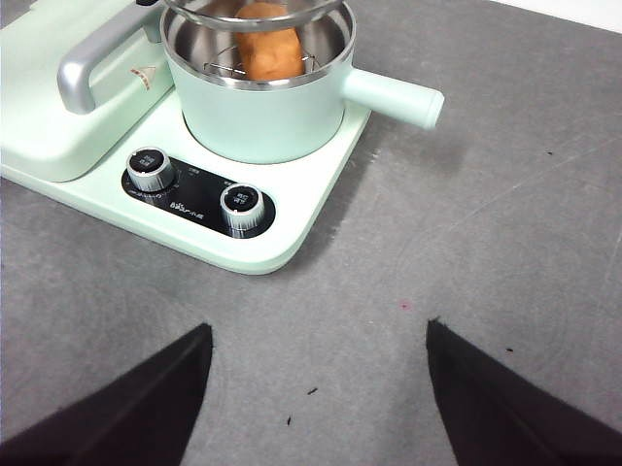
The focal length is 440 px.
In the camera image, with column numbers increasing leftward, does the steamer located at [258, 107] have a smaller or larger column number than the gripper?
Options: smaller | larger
larger
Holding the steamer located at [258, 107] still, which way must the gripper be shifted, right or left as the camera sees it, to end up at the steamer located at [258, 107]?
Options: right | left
left
